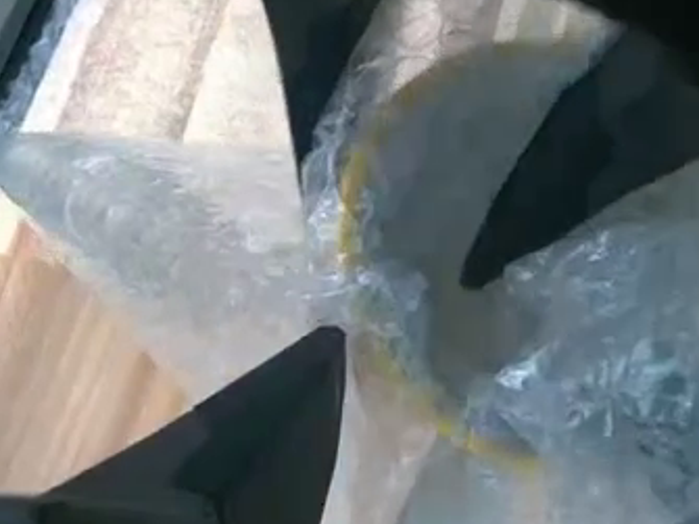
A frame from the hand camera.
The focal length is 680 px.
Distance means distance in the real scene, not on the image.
Work out how far the point at (307,483) is from the point at (186,21).
21.2 centimeters
Which one is closer up, the point at (186,21) or the point at (163,456)?
The closer one is the point at (163,456).
Guess how far the point at (658,155) is from the lens.
The point at (658,155) sits about 10.0 centimeters away.
How far is the point at (163,456) to the point at (685,362)?
I get 6.5 centimeters.
I'd like to know the distance between the point at (566,168) and the point at (149,92).
I'd say 17.6 centimeters.
Depth reading at the point at (566,168)?
The point at (566,168) sits about 10.9 centimeters away.
is the point at (685,362) behind the point at (149,92) depth-wise
no
In this picture, how far from the camera is the point at (307,483)?
Somewhere near 8.5 centimeters.
